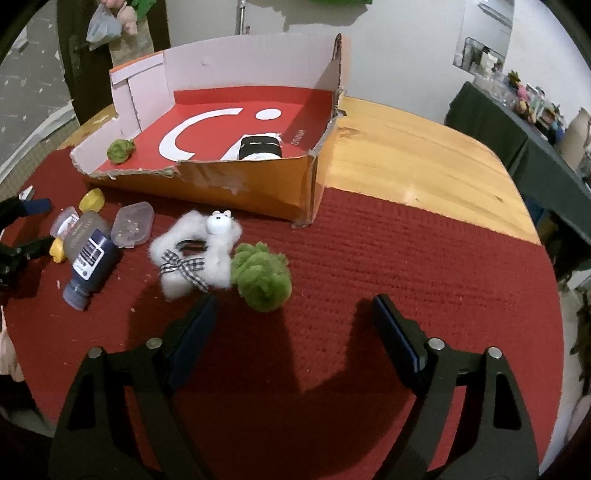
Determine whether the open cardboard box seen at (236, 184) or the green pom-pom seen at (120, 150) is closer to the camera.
the open cardboard box
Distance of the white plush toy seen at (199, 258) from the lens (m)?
0.119 meters
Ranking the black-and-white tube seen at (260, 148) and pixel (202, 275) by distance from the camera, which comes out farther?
the black-and-white tube seen at (260, 148)
